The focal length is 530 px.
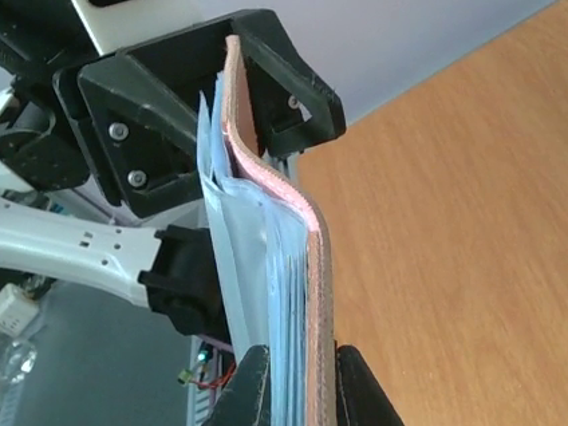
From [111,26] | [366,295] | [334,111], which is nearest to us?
[334,111]

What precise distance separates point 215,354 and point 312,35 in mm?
415

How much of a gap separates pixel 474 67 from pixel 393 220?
0.22 metres

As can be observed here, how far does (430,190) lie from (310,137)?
38.3cm

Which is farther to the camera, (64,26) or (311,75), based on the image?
(64,26)

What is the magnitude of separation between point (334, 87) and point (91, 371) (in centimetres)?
51.1

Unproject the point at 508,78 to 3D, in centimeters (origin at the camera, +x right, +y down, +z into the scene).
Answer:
(25.2, -15.1, 57.6)

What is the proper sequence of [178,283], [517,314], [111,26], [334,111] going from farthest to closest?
[178,283] → [517,314] → [111,26] → [334,111]

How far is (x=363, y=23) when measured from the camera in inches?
26.54

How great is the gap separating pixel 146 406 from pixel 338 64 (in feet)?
1.62

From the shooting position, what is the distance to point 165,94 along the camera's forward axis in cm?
18.9

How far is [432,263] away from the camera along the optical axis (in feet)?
1.64

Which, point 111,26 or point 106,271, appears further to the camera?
point 106,271

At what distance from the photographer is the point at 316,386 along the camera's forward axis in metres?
0.06

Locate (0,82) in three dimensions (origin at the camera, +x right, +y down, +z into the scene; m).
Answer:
(-0.319, -0.147, 0.592)

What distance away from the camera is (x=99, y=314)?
79.4 centimetres

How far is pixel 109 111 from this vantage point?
209 mm

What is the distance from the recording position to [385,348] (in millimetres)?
480

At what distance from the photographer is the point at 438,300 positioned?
1.557ft

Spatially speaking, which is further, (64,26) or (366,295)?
(366,295)

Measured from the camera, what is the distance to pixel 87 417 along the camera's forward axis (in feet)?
2.21

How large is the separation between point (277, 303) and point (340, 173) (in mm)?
588

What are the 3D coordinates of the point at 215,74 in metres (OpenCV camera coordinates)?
(-0.030, -0.060, 0.227)
